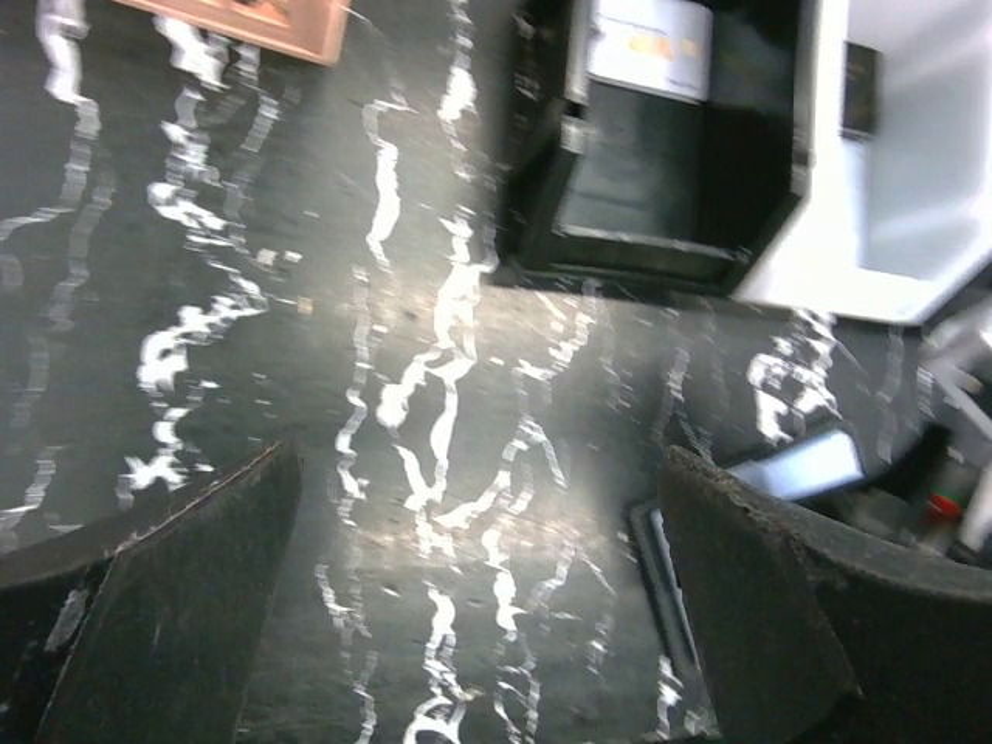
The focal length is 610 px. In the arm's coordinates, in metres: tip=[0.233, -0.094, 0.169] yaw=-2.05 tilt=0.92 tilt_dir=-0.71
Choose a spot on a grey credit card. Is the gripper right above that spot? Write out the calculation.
Grey credit card: at (648, 45)
Spot straight below the gripper: (392, 420)
Gap right in the picture ≈ 0.136 m
Gap up in the picture ≈ 0.202 m
Picture right, in the arm's axes = (cos(yaw), sin(yaw)) = (cos(-2.05), sin(-2.05)) = (-0.461, -0.887)
Picture up, in the arm's axes = (-sin(yaw), cos(yaw)) = (0.887, -0.461)
Move = gap right × picture right + gap up × picture up = 0.136 × (-0.461, -0.887) + 0.202 × (0.887, -0.461) = (0.116, -0.214) m
Target = tip + move = (0.233, -0.094) + (0.116, -0.214) = (0.349, -0.308) m
Distance to move = √(0.116² + (-0.214)²) = 0.243 m
Lined up (within 0.02 m)? 0.243 ≥ 0.02, so no
